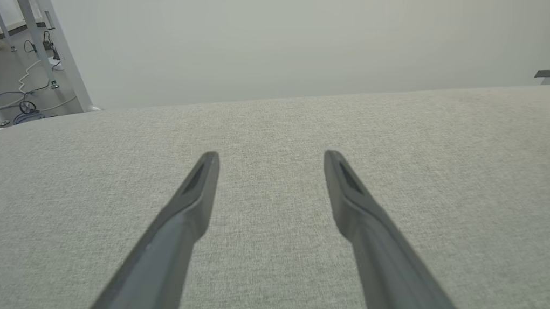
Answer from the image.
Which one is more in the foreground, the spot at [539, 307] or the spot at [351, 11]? spot at [539, 307]
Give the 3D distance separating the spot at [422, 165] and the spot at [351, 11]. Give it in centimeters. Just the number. 41.4
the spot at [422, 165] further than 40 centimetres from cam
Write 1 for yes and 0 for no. 0
